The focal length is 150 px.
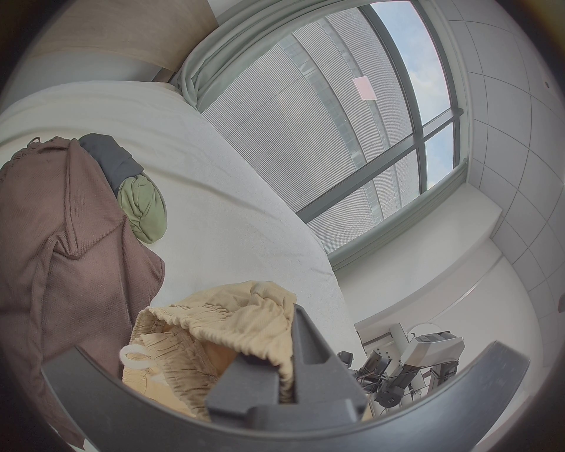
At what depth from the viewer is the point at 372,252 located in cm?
188.8

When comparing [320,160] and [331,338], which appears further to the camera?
[320,160]

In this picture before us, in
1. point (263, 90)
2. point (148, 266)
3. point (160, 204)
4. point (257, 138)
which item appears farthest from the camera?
point (257, 138)

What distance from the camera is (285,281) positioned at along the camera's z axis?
0.56 metres

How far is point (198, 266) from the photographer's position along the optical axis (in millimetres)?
289

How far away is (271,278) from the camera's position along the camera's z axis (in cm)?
48.7

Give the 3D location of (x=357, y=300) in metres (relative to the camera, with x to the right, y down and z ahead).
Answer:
(0.999, 0.976, 1.767)

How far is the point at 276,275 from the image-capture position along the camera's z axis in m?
0.53

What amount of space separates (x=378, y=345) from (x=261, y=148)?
2825 mm

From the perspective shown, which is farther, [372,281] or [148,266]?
[372,281]

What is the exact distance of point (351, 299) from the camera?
5.948 feet

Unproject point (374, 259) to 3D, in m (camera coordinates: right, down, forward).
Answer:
(1.272, 0.458, 1.894)

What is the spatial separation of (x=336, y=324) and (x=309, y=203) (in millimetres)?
1160

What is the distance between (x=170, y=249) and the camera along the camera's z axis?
251 millimetres

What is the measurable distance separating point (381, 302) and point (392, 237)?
2.799 feet

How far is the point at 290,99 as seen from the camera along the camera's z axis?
0.91m

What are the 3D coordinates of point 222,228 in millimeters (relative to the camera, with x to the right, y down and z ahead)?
(-173, 6, 422)

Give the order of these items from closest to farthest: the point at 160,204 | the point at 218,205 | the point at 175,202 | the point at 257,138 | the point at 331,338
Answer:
the point at 160,204
the point at 175,202
the point at 218,205
the point at 331,338
the point at 257,138

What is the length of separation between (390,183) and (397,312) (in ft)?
5.83

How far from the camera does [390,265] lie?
172.9cm

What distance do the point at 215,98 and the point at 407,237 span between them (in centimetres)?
257.2

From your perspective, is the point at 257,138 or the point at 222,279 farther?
the point at 257,138

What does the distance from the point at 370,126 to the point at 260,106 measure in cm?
98.1
